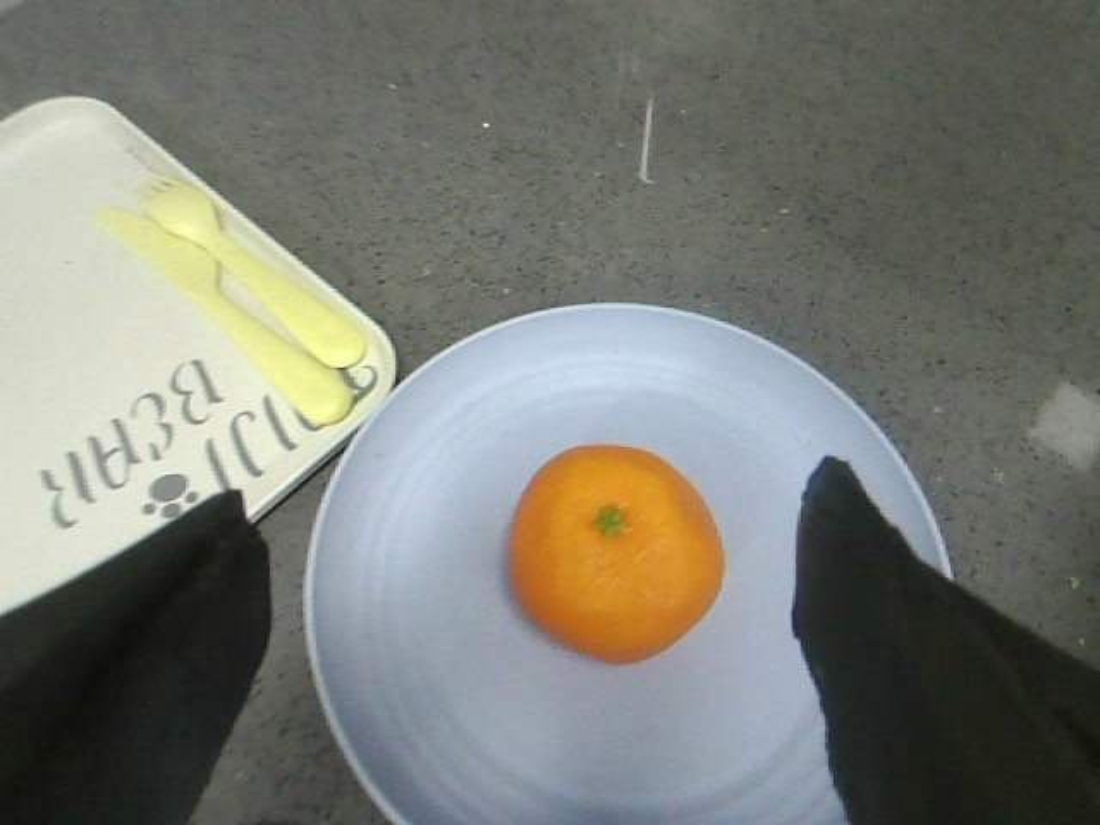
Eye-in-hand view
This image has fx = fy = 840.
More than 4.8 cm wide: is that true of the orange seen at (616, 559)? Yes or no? Yes.
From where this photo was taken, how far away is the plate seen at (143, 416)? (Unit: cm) 35.6 cm.
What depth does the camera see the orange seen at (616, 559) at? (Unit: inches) 10.4 in.
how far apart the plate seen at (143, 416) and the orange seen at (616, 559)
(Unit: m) 0.216 m.
